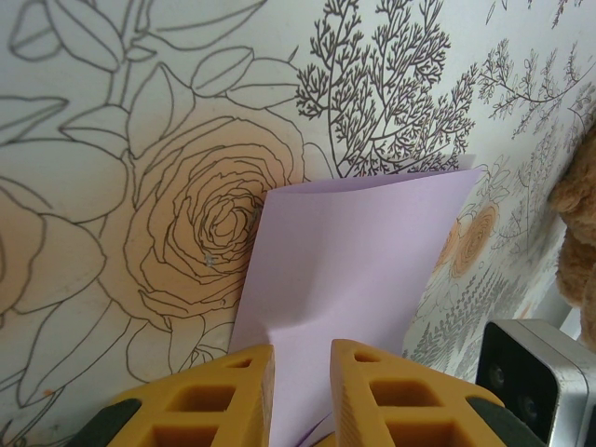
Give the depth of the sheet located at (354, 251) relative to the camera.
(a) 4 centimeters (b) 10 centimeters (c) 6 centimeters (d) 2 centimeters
(b) 10 centimeters
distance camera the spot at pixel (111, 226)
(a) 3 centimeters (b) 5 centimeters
(b) 5 centimeters
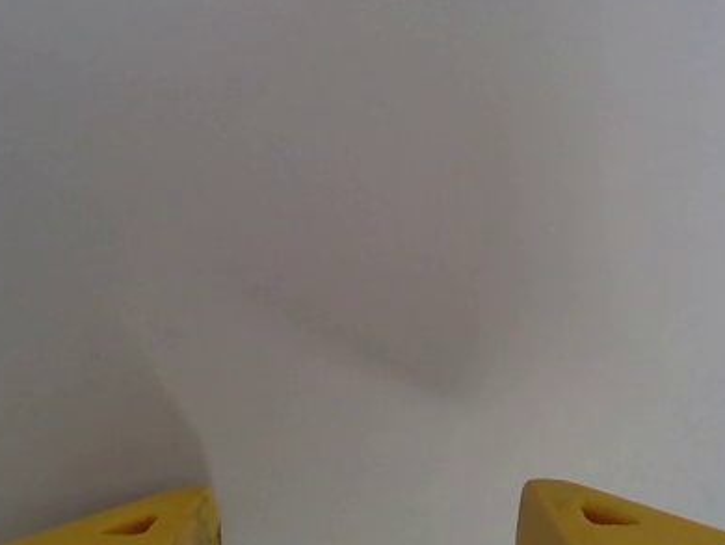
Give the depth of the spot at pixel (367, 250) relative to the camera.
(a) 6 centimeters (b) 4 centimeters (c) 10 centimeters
(c) 10 centimeters
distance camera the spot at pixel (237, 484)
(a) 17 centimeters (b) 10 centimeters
(b) 10 centimeters
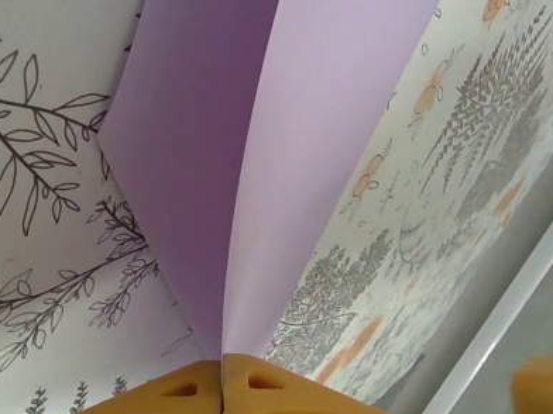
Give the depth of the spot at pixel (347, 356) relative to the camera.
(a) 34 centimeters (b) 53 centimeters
(a) 34 centimeters
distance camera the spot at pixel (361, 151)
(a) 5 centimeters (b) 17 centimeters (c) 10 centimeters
(b) 17 centimeters
